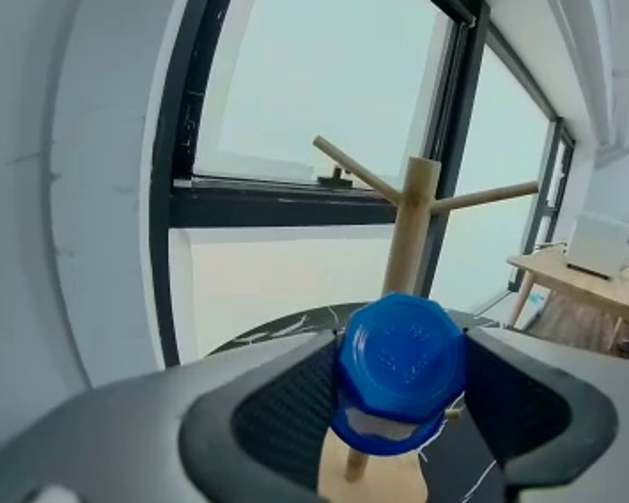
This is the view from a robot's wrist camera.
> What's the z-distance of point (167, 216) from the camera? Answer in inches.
Approximately 20.5 inches.
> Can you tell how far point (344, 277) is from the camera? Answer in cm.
Approximately 94.5 centimeters.
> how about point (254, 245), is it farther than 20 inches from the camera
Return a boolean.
True
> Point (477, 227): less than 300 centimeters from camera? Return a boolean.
True
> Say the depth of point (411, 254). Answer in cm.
I'd estimate 15.9 centimeters.
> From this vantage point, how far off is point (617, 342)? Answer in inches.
It's about 51.8 inches away.
